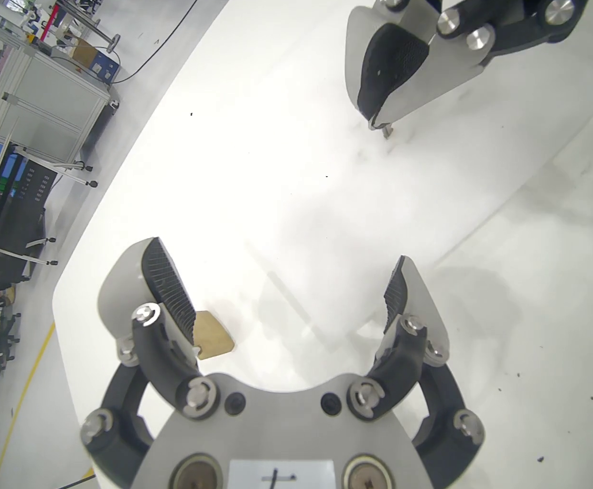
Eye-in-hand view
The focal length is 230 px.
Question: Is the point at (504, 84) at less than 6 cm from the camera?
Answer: No.

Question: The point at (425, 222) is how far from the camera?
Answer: Approx. 14.3 cm.

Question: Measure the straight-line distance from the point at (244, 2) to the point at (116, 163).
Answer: Approx. 238.2 cm.

